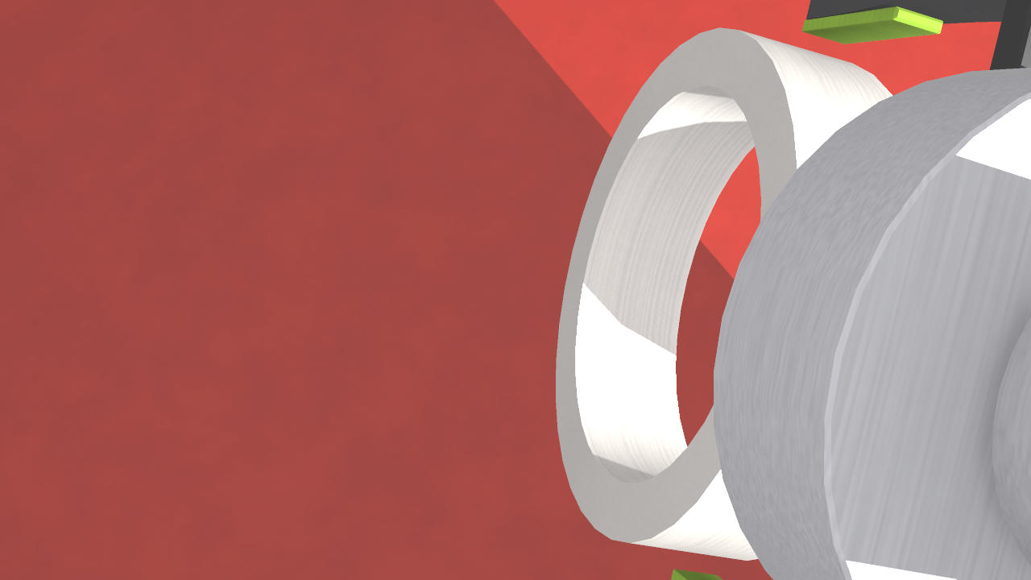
What depth would a depth sensor at the camera report for the spot at (649, 429)?
27.4cm
What depth would a depth sensor at the camera report for the spot at (718, 60)?
24.0cm
What depth would a depth sensor at the camera report for the spot at (673, 401)?
28.2cm
What depth would a depth sensor at the camera report for the spot at (676, 301)?
28.9cm
What depth would a depth sensor at the camera report for the spot at (932, 293)?
13.6cm
What depth would a depth sensor at the camera report for the spot at (0, 178)?
116.3cm
Based on this photo, what's the distance between the spot at (932, 293) and the spot at (649, 429)?
14.2cm
Work out how far the spot at (652, 558) is from the camera's viewpoint.
110.3cm
